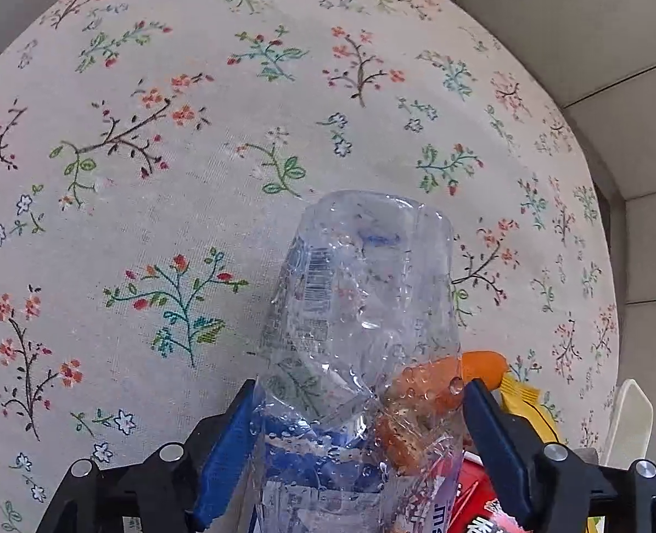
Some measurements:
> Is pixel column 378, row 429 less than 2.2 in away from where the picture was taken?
no
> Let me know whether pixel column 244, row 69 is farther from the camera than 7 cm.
yes
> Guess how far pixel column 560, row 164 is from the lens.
25.6 cm
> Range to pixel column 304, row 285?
10.5 cm
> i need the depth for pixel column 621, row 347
61.3 cm
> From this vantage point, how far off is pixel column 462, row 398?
10.0 cm
